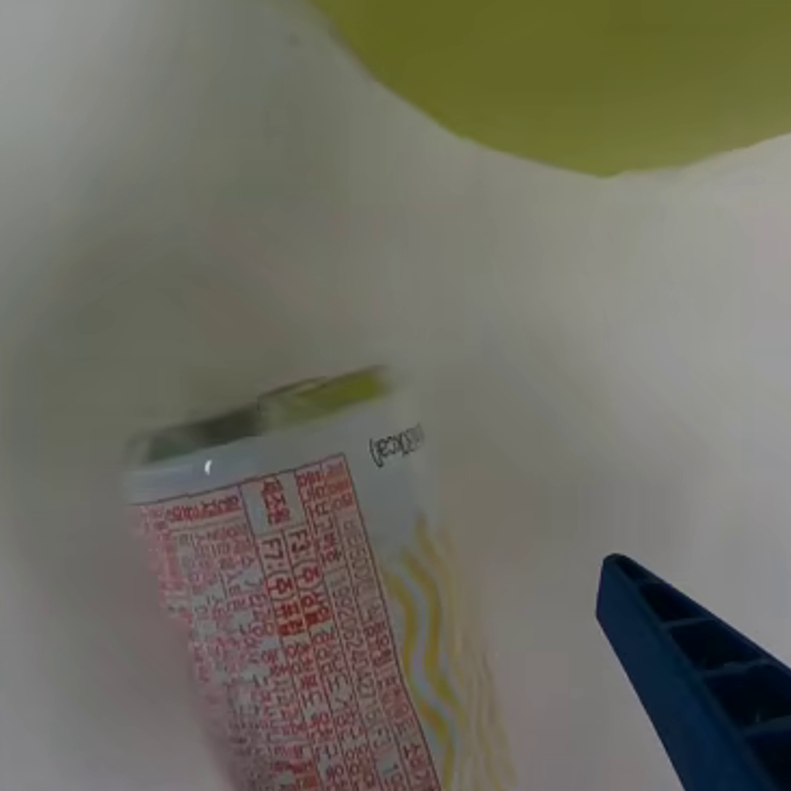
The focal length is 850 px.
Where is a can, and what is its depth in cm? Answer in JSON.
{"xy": [346, 707], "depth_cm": 12.1}
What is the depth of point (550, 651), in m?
0.181
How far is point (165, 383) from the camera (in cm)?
17.3
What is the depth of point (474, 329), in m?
0.183
